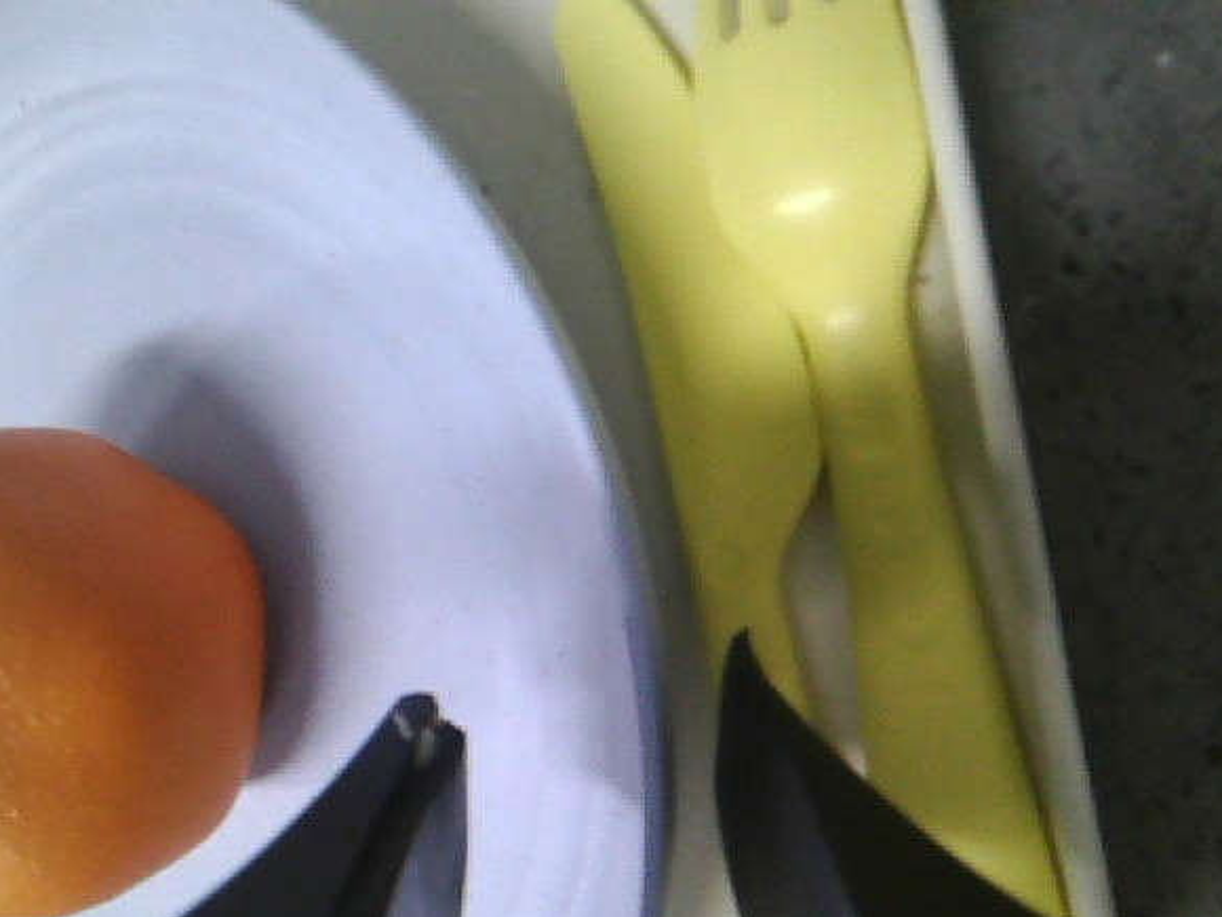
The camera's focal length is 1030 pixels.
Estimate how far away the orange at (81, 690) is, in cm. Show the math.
Physical size ≈ 6.7 cm
Edge pixels: (81, 435), (81, 907)
Apparent size = 907 − 435 = 472 px
Depth = focal length × physical size ÷ apparent size = 1030 × 6.7 ÷ 472 = 14.6 cm
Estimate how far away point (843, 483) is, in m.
0.126
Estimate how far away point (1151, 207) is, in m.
0.114
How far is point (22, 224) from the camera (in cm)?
19.8
